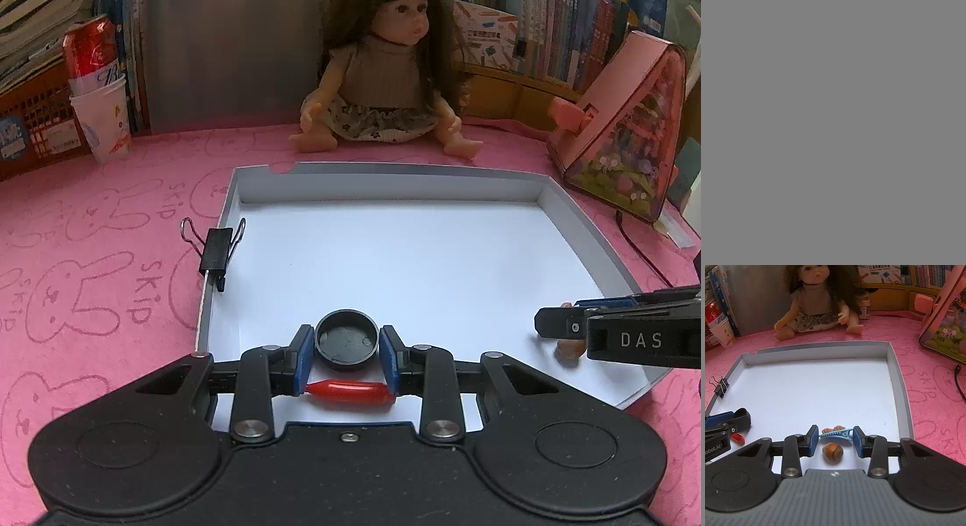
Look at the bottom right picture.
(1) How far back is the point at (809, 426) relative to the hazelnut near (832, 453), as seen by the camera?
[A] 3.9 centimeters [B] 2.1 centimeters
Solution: A
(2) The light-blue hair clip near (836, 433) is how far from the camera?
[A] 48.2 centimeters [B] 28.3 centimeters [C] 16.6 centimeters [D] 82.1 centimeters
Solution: C
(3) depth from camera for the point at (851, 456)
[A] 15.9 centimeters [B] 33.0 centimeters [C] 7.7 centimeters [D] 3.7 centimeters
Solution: A
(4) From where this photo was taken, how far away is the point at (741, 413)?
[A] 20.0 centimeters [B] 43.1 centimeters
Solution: A
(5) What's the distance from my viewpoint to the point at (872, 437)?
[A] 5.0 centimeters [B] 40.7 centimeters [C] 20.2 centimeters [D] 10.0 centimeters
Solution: D
